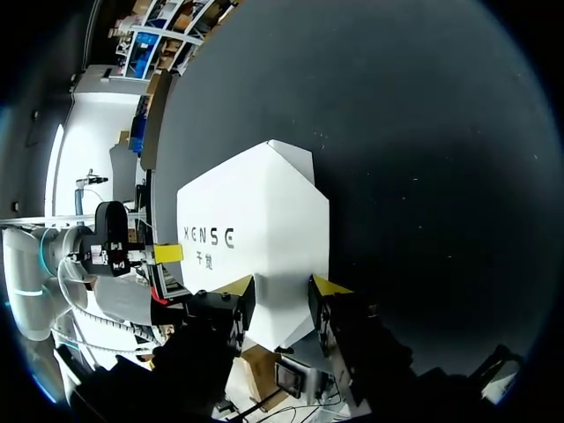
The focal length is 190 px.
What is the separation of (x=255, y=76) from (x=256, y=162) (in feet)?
0.477

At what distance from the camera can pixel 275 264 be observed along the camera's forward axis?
4.22 inches

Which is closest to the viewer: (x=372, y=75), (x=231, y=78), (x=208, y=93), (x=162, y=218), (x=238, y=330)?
(x=238, y=330)

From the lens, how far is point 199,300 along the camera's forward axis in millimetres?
74

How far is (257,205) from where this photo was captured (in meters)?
0.113

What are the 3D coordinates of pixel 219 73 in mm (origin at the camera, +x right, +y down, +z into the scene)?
(-112, -241, 242)

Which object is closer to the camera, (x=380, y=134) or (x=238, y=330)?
(x=238, y=330)

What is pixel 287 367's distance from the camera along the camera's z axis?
73.1cm

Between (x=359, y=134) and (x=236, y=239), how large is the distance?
0.363 feet

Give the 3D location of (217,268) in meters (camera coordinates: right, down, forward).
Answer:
(-0.059, 0.049, 0.150)

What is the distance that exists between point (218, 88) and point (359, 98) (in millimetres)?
245

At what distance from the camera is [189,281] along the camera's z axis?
21.1 centimetres

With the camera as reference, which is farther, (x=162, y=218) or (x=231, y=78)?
(x=162, y=218)

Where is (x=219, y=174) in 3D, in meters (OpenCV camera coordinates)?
(-0.053, -0.032, 0.146)

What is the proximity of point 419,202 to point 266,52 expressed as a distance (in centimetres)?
22.6

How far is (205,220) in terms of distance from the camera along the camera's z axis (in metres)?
0.164

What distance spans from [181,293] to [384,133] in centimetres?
148.9

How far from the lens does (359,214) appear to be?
10.7cm

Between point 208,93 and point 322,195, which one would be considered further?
point 208,93

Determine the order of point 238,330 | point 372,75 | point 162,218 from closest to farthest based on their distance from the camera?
point 238,330 → point 372,75 → point 162,218

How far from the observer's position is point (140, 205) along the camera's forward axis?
1054 millimetres

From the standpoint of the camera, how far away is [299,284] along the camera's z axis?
0.355 feet

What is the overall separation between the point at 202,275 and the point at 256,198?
121mm
